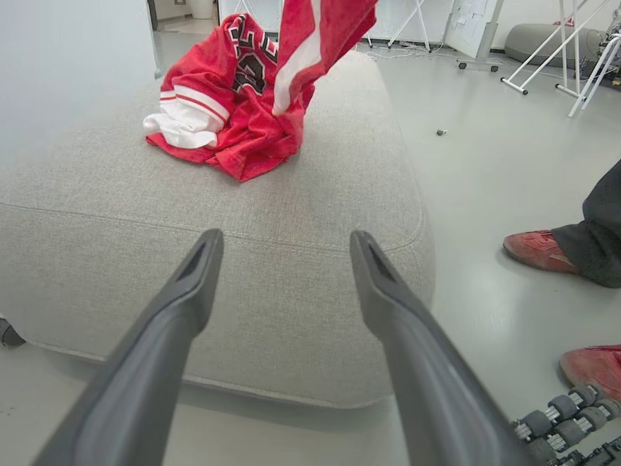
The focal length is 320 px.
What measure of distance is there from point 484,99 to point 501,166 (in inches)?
41.08

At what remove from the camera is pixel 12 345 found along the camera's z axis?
1.574ft

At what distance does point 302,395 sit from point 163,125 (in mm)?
349

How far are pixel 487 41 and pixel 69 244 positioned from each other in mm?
3902

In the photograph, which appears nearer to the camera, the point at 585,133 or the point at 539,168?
the point at 539,168

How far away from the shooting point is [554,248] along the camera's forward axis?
2.503 feet

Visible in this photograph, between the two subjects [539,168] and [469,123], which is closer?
[539,168]

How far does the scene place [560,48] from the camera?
8.205ft

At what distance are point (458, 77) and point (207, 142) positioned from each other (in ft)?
9.007

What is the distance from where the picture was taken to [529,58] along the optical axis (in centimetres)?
293.4

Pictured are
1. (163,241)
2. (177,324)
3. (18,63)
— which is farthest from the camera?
(18,63)

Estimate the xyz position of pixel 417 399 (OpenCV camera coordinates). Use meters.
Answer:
(0.021, 0.033, 0.066)

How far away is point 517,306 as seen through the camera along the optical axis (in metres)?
0.682

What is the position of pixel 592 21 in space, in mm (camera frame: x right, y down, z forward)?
(2171, -1627, 2451)

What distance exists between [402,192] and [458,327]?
399 mm

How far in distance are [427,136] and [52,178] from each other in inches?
55.82

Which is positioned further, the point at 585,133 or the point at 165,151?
the point at 585,133

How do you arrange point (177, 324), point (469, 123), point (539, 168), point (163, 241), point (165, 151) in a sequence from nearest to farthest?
1. point (177, 324)
2. point (163, 241)
3. point (165, 151)
4. point (539, 168)
5. point (469, 123)

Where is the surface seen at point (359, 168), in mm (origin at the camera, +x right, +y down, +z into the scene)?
(54, -72, 359)

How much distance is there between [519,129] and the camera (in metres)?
1.614

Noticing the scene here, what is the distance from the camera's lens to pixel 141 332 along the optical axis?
66 mm

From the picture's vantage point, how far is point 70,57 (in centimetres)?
72.9

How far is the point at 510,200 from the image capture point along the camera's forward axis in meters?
1.041
